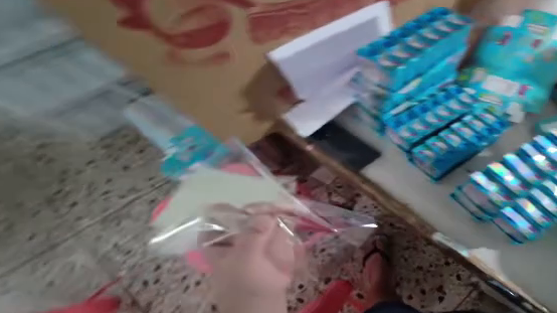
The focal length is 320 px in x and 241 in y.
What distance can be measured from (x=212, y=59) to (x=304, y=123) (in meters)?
0.24

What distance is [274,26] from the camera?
0.51 metres

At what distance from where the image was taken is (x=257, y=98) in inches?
25.52

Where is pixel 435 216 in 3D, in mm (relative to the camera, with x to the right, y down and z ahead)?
(294, 164, 587)

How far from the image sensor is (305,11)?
503mm

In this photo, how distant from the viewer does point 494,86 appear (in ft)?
2.00

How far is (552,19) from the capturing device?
537 millimetres

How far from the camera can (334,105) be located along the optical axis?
2.194 ft

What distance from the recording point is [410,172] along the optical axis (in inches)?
24.48

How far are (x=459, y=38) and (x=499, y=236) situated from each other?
1.640ft

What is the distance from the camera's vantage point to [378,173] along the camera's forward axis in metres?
0.66

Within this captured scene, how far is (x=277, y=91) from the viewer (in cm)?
64.8

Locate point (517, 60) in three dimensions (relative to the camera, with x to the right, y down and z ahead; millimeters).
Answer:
(516, -291, 580)

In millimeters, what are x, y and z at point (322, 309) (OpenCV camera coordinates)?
(122, 564, 957)
